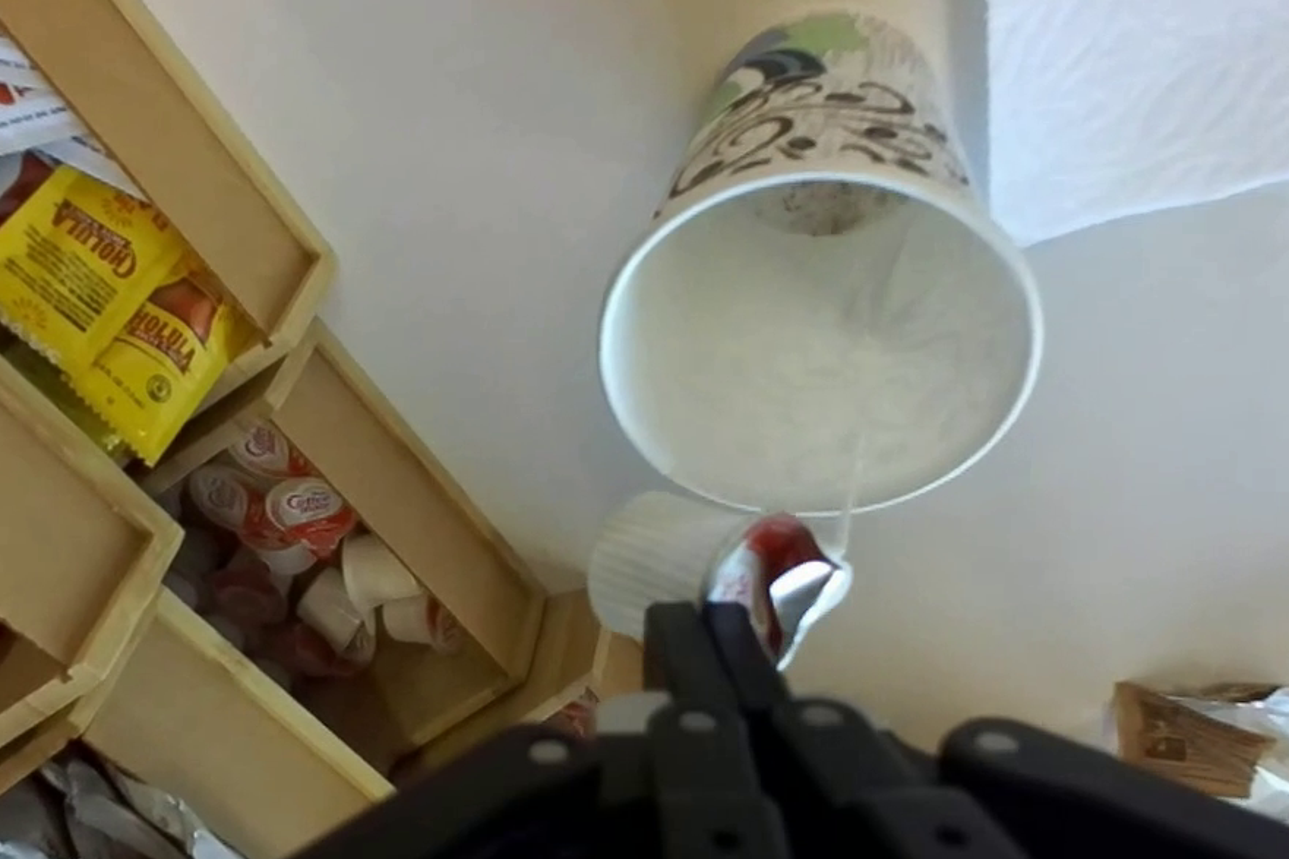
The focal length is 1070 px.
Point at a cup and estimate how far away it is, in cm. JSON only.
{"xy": [811, 353], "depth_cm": 28.4}
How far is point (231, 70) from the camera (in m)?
0.34
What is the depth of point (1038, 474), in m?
0.38
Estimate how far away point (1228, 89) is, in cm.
27.2
